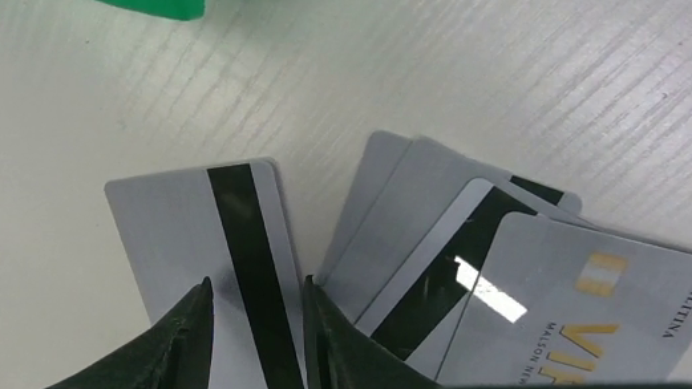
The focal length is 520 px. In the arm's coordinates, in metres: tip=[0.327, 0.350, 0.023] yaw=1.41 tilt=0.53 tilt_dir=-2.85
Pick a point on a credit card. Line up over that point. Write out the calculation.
Credit card: at (211, 222)
Going straight down, the gripper lands at: (263, 283)
Error right in the picture ≈ -0.015 m
Error up in the picture ≈ 0.019 m
Picture right, in the arm's axes = (cos(yaw), sin(yaw)) = (cos(1.41), sin(1.41)) = (0.160, 0.987)
Picture up, in the arm's axes = (-sin(yaw), cos(yaw)) = (-0.987, 0.160)
Move = error right × picture right + error up × picture up = -0.015 × (0.160, 0.987) + 0.019 × (-0.987, 0.160) = (-0.021, -0.012) m
New position = tip + move = (0.327, 0.350) + (-0.021, -0.012) = (0.306, 0.338) m
Distance to move = √((-0.021)² + (-0.012)²) = 0.024 m
Lined up before the move (within 0.02 m)? 0.024 ≥ 0.02, so no
